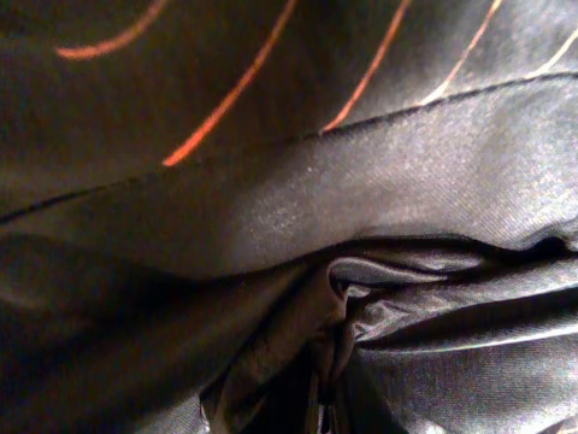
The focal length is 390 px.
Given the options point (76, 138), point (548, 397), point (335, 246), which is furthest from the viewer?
point (548, 397)

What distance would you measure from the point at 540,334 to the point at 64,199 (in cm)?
11.6

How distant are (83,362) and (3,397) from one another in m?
0.017

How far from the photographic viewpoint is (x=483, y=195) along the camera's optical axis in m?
0.081

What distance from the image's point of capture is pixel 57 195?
0.230 feet

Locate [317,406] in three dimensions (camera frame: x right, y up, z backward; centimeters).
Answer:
(0.5, -3.2, -6.5)

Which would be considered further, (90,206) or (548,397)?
(548,397)

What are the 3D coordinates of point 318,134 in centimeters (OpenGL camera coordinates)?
(0.6, 1.5, -7.2)

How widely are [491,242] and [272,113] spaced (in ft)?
0.200

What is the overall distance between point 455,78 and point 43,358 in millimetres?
98

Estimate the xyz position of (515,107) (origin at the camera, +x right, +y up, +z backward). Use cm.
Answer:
(4.6, 2.2, -7.4)

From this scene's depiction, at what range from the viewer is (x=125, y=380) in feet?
0.270

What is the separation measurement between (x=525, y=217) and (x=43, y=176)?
0.095 metres

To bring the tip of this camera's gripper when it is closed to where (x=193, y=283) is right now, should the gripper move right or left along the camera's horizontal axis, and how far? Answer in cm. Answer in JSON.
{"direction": "left", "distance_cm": 2.8}

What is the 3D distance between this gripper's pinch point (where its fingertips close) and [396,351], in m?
0.019

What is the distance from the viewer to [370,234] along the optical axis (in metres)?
0.088

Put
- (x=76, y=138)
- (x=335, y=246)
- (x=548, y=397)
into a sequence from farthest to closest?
1. (x=548, y=397)
2. (x=335, y=246)
3. (x=76, y=138)

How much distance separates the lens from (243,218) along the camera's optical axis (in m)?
0.076

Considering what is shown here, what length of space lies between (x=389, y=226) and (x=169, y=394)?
0.060 m

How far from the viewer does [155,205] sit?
2.88 inches

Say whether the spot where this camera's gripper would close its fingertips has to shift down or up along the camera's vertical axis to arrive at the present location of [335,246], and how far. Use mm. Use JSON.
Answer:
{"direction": "up", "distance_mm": 27}

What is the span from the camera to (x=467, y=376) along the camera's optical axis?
0.104m

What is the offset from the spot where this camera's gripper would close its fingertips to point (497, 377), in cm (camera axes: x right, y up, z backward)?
(5.1, -1.2, -1.1)

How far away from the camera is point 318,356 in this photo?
0.079 metres

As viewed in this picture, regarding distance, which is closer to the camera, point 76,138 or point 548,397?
point 76,138

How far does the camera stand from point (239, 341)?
85mm

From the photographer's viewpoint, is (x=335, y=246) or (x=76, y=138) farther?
(x=335, y=246)
